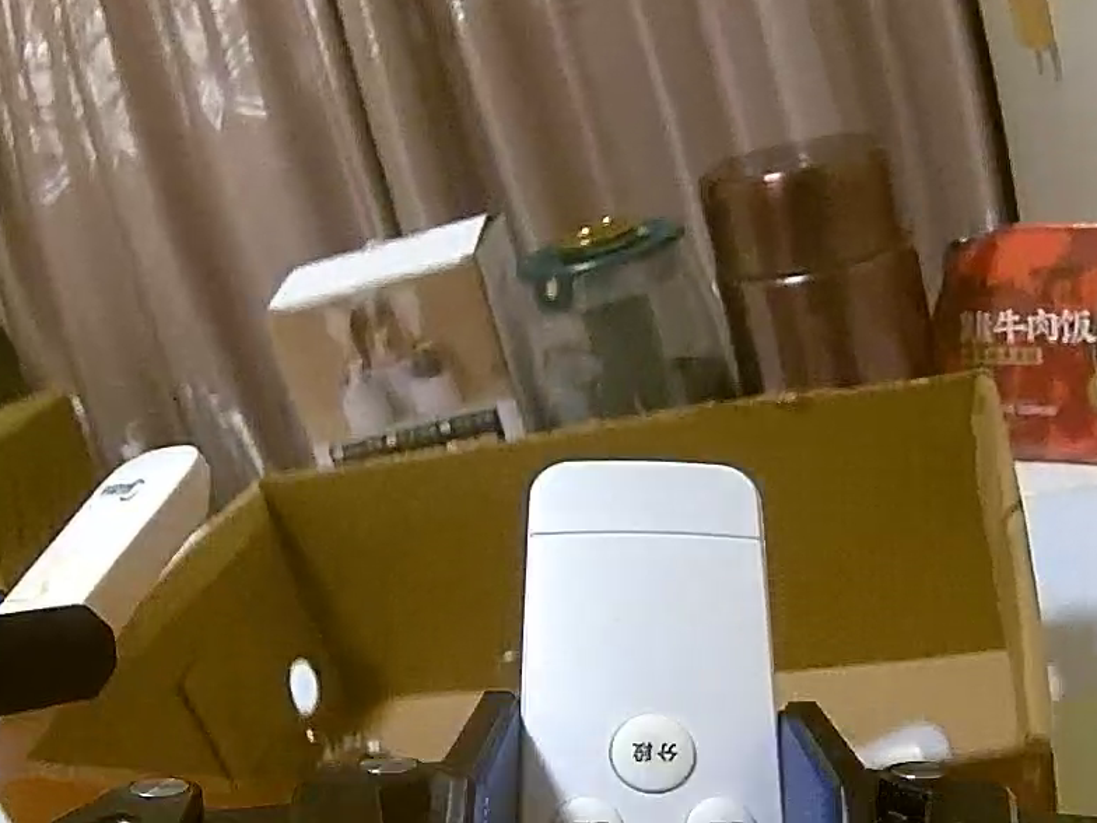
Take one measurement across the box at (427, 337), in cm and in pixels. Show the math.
Actual size: about 14.6 cm
Edge pixels: (278, 362), (519, 323)
Apparent size = sqrt((519 - 278)^2 + (362 - 323)^2) = 244 px
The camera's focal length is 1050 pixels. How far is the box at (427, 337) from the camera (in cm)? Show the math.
Depth = focal length * actual size / apparent size = 1050 * 14.6 / 244 = 62.8 cm
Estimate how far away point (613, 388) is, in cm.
60.2
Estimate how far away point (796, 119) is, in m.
1.353
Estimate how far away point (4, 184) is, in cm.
163.6
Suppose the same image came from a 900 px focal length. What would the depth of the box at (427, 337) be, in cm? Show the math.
Depth = focal length * actual size / apparent size = 900 * 14.6 / 244 = 53.9 cm
